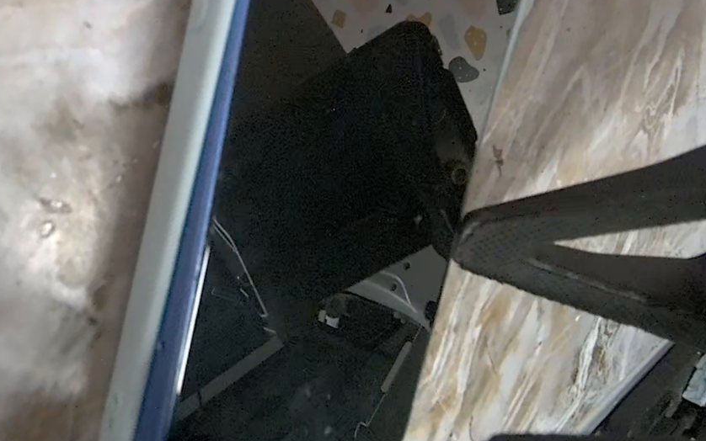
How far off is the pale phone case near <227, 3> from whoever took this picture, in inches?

About 3.3 inches from the camera.

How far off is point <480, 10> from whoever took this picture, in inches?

About 5.0 inches from the camera.

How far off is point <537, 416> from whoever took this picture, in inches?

About 10.2 inches from the camera.

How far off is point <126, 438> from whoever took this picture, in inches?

About 3.6 inches from the camera.

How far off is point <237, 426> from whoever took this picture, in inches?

About 4.1 inches from the camera.

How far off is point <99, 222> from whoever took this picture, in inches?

About 3.3 inches from the camera.

